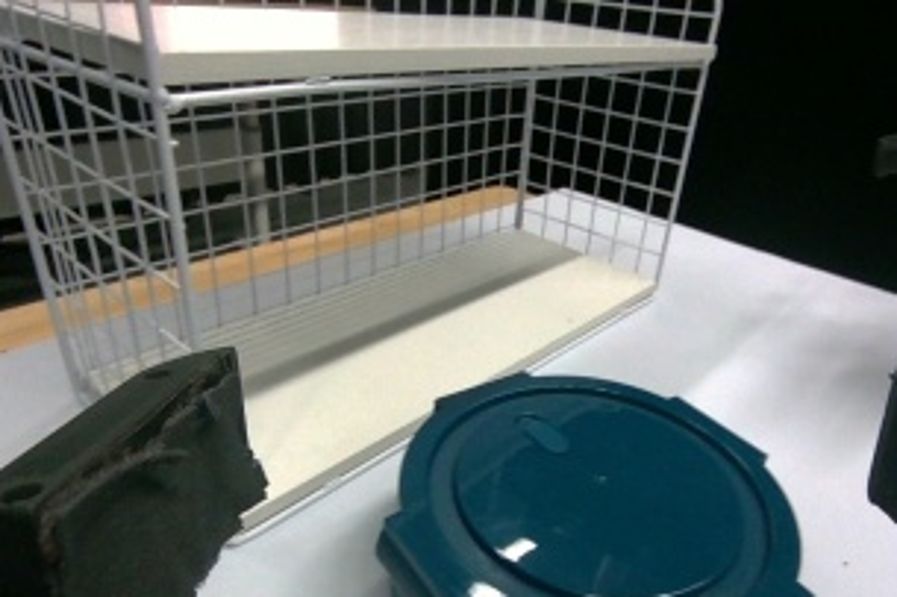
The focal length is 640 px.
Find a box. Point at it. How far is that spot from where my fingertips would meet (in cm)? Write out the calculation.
Where the fingertips would meet: pixel (554, 395), depth ~ 11.4 cm
Box: pixel (598, 536), depth ~ 21.7 cm
Forward = object depth - fingertip depth = 21.7 - 11.4 = 10.3 cm
Right of the fingertips ~ 2.4 cm
Down from the fingertips ~ 5.5 cm
Distance = sqrt(forward**2 + right**2 + down**2) = sqrt(10.3**2 + 2.4**2 + 5.5**2) = 11.9 cm
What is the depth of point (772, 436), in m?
0.393
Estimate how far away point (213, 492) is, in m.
0.081
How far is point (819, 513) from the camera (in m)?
0.338
